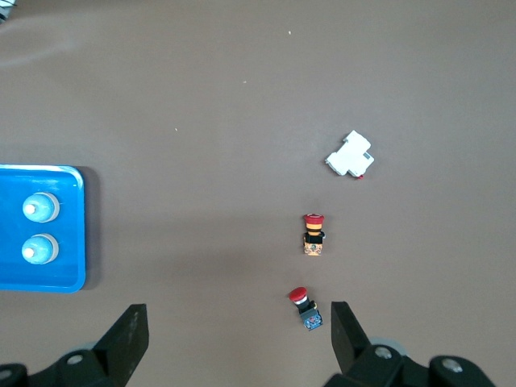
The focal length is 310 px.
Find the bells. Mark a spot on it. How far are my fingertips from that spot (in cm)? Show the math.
Where the fingertips would meet: pixel (239, 308), depth ≈ 16.4 cm
Bells: pixel (40, 208), depth ≈ 62.4 cm
Forward = object depth − fingertip depth = 62.4 − 16.4 = 46.0 cm
Right of the fingertips ≈ -43.2 cm
Down from the fingertips ≈ -3.2 cm
Straight-line distance = √(forward² + right² + down²) = √(46.0² + (-43.2)² + (-3.2)²) = 63.2 cm
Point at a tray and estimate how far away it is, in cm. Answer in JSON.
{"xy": [72, 181], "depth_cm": 65.3}
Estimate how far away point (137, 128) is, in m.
0.64
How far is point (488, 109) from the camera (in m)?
0.59
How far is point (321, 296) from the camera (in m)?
0.64
